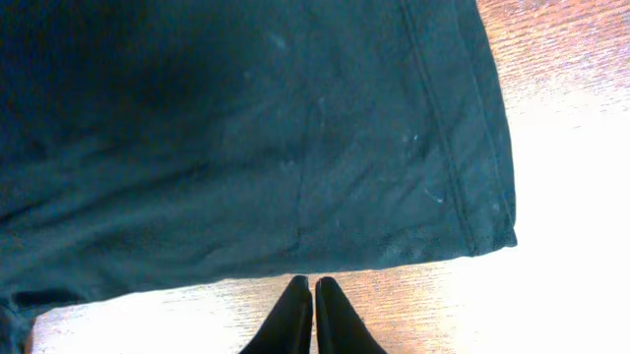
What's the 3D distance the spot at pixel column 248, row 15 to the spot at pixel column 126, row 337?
0.259 meters
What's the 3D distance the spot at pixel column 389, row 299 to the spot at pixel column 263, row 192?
0.105 meters
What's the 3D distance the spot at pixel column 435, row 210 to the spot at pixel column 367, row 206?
0.039 meters
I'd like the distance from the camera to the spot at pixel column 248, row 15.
0.175 meters
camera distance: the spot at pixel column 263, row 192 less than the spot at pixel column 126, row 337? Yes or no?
yes
